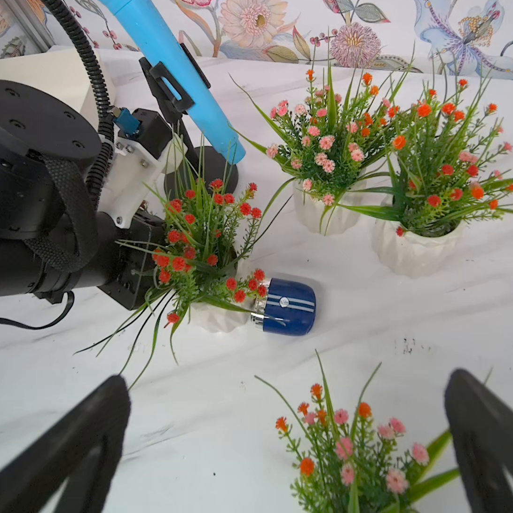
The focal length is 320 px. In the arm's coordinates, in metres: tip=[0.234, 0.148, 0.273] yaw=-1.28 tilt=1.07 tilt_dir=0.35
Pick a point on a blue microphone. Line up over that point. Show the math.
Blue microphone: at (154, 46)
Going straight down, the gripper lands at: (306, 428)
Offset right in the picture ≈ -0.123 m
Offset up in the picture ≈ 0.272 m
Picture right, in the arm's axes = (cos(yaw), sin(yaw)) = (cos(-1.28), sin(-1.28)) = (0.287, -0.958)
Picture up, in the arm's axes = (-sin(yaw), cos(yaw)) = (0.958, 0.287)
Move = offset right × picture right + offset up × picture up = -0.123 × (0.287, -0.958) + 0.272 × (0.958, 0.287) = (0.225, 0.196) m
New position = tip + move = (0.234, 0.148) + (0.225, 0.196) = (0.459, 0.344) m
Distance to move = √(0.225² + 0.196²) = 0.298 m
Lined up before the move (within 0.02 m)? 0.298 ≥ 0.02, so no
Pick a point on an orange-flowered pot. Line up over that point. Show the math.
Orange-flowered pot: at (417, 252)
Going straight down, the gripper lands at: (306, 428)
Offset right in the picture ≈ 0.121 m
Offset up in the picture ≈ 0.154 m
Picture right, in the arm's axes = (cos(yaw), sin(yaw)) = (cos(-1.28), sin(-1.28)) = (0.287, -0.958)
Picture up, in the arm's axes = (-sin(yaw), cos(yaw)) = (0.958, 0.287)
Move = offset right × picture right + offset up × picture up = 0.121 × (0.287, -0.958) + 0.154 × (0.958, 0.287) = (0.182, -0.072) m
New position = tip + move = (0.234, 0.148) + (0.182, -0.072) = (0.416, 0.076) m
Distance to move = √(0.182² + (-0.072)²) = 0.196 m
Lined up before the move (within 0.02 m)? 0.196 ≥ 0.02, so no
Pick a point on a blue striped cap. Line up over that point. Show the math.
Blue striped cap: at (289, 305)
Going straight down, the gripper lands at: (306, 428)
Offset right in the picture ≈ -0.019 m
Offset up in the picture ≈ 0.112 m
Picture right, in the arm's axes = (cos(yaw), sin(yaw)) = (cos(-1.28), sin(-1.28)) = (0.287, -0.958)
Picture up, in the arm's axes = (-sin(yaw), cos(yaw)) = (0.958, 0.287)
Move = offset right × picture right + offset up × picture up = -0.019 × (0.287, -0.958) + 0.112 × (0.958, 0.287) = (0.102, 0.050) m
New position = tip + move = (0.234, 0.148) + (0.102, 0.050) = (0.336, 0.198) m
Distance to move = √(0.102² + 0.050²) = 0.114 m
Lined up before the move (within 0.02 m)? 0.114 ≥ 0.02, so no
